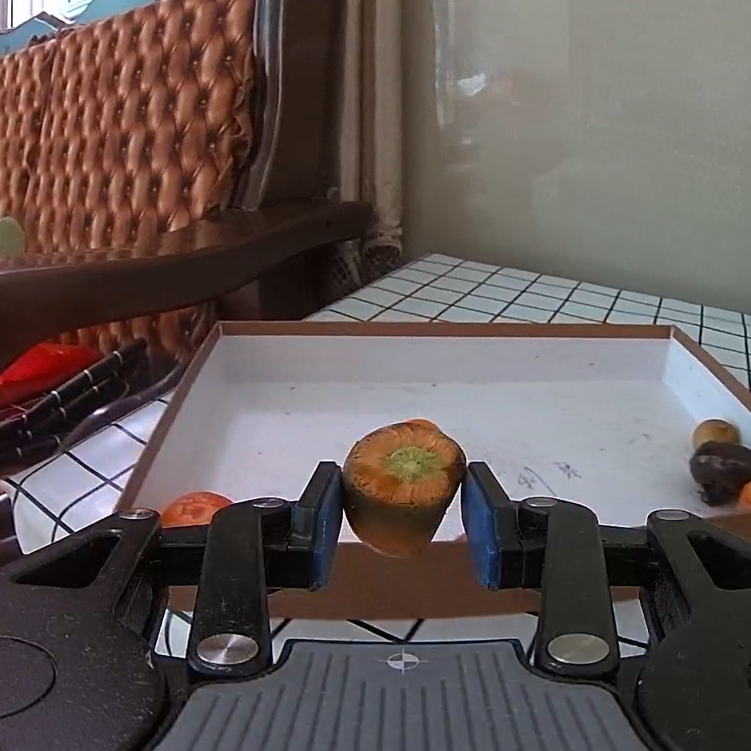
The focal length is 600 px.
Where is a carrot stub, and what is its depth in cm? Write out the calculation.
Position in the image: (404, 487)
Endpoints: (364, 545), (429, 420)
Apparent size = sqrt((429 - 364)**2 + (545 - 420)**2) = 141 px
Actual size ~ 3.4 cm
Depth = focal length * actual size / apparent size = 600 * 3.4 / 141 = 14.5 cm
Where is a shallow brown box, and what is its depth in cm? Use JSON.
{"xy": [617, 407], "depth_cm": 38.7}
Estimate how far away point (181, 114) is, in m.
0.634
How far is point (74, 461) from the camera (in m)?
0.310
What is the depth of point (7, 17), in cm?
134.8
